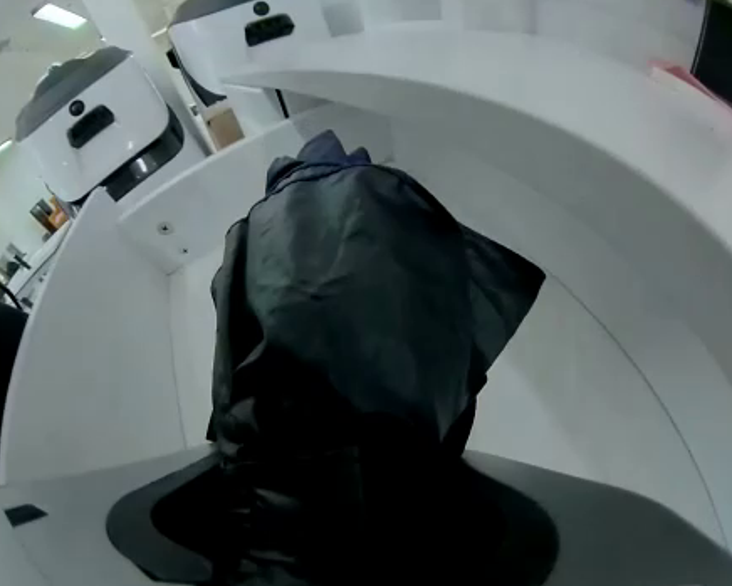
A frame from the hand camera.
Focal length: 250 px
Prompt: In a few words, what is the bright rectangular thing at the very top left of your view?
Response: a ceiling light

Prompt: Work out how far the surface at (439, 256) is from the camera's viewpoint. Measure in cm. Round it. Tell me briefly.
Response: Looks like 9 cm.

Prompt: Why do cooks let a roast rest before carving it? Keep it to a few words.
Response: so it keeps its juices

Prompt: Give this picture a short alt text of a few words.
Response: Dark fabric bundle against curved white panels

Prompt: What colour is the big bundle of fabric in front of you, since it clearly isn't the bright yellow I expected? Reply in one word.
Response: Black

